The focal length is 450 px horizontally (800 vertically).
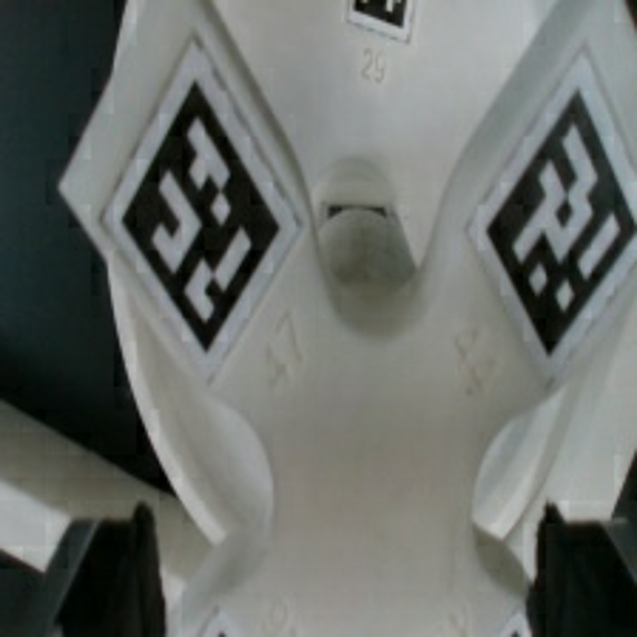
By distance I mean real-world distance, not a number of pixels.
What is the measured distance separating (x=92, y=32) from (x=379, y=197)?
0.123 metres

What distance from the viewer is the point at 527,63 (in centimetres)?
8.2

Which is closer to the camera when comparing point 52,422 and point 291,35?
point 291,35

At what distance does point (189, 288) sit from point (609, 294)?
0.079 metres

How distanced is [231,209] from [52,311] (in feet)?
0.546

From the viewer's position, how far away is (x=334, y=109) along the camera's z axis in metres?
0.185

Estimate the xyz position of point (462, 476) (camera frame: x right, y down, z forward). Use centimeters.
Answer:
(2.9, 1.9, 9.3)

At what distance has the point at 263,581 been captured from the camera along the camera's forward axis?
0.097 m

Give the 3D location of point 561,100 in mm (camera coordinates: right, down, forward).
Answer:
(41, -21, 78)

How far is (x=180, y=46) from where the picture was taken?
76 mm

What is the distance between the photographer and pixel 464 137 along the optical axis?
7.33 inches

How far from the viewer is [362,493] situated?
0.094m

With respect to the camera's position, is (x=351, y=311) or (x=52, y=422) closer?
(x=351, y=311)

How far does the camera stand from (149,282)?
84 millimetres

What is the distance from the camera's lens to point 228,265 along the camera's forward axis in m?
0.084

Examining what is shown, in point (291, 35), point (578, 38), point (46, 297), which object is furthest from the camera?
point (46, 297)

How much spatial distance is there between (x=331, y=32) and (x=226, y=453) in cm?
11.8

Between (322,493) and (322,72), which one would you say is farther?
(322,72)

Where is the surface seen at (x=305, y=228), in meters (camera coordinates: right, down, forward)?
(-0.003, -0.009, 0.083)

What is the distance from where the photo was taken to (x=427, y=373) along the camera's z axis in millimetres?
89

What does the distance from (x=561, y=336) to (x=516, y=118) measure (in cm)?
2.6

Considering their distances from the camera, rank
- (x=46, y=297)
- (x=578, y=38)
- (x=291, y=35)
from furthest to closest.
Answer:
1. (x=46, y=297)
2. (x=291, y=35)
3. (x=578, y=38)

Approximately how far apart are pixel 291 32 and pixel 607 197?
12.8 cm
